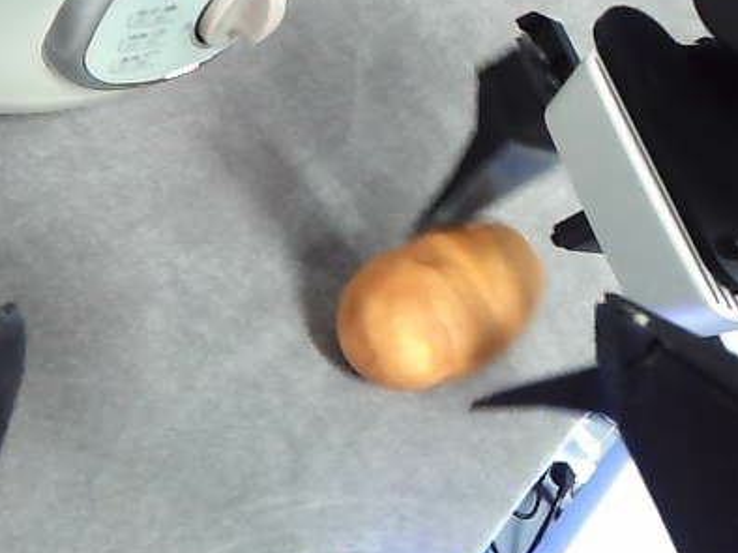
Say the depth of the tan potato near (444, 298). Use cm. Just the number.
32.8

What is the longest measurement of the tan potato near (444, 298) in cm? Just the number.
9.2

Width across the tan potato near (444, 298), please. Use cm. Just the number.
5.6

